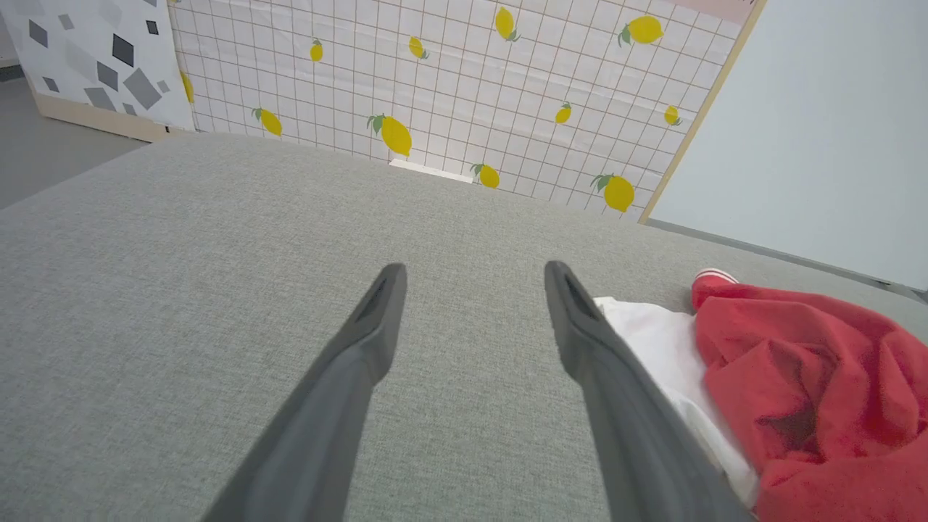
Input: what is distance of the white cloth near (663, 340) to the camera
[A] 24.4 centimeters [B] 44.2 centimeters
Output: A
